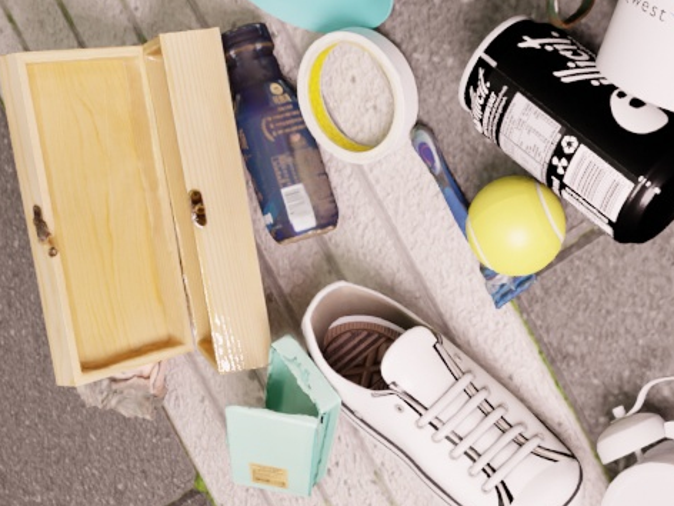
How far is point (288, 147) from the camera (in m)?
0.94
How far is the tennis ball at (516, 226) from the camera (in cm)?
86.1
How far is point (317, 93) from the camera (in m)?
0.92
